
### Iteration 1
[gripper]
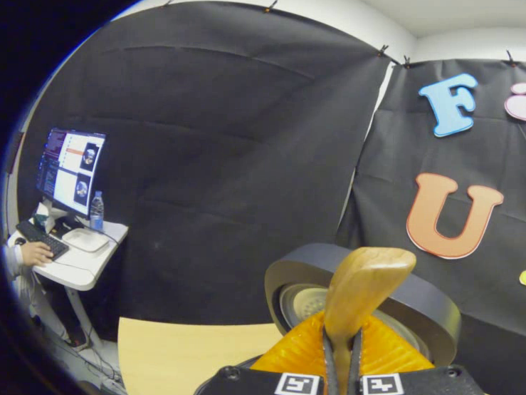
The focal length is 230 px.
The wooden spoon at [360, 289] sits 81 mm from the camera.
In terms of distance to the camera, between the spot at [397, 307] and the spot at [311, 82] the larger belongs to the spot at [311, 82].

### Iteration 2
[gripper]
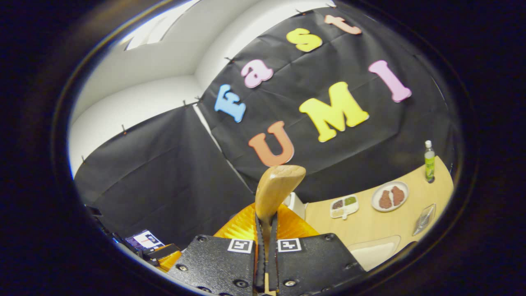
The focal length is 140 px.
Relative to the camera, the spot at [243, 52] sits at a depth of 774 mm.
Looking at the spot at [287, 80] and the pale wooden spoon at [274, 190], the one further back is the spot at [287, 80].
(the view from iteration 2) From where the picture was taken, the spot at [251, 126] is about 942 mm away.
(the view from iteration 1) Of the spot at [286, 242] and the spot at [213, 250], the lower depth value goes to the spot at [286, 242].

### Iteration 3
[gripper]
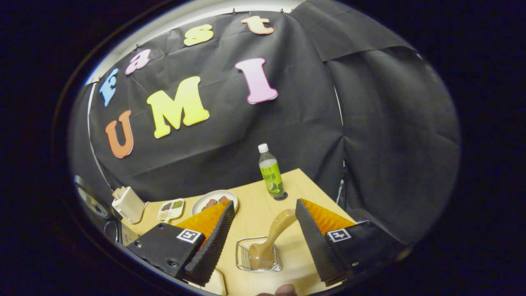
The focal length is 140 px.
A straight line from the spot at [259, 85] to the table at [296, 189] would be 594 mm long.
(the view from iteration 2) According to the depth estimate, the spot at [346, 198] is 605 mm from the camera.
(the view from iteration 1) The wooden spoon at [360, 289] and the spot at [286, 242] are 864 mm apart.
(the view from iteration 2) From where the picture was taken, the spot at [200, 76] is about 1501 mm away.
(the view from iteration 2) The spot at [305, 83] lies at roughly 674 mm from the camera.
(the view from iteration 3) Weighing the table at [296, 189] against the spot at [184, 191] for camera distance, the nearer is the table at [296, 189].
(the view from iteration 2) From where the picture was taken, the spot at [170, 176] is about 1016 mm away.
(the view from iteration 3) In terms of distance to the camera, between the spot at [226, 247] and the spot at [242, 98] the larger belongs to the spot at [242, 98].
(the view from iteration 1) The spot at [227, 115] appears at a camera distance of 1094 mm.
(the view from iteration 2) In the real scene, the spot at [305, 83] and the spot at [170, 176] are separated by 1408 mm, point to point.
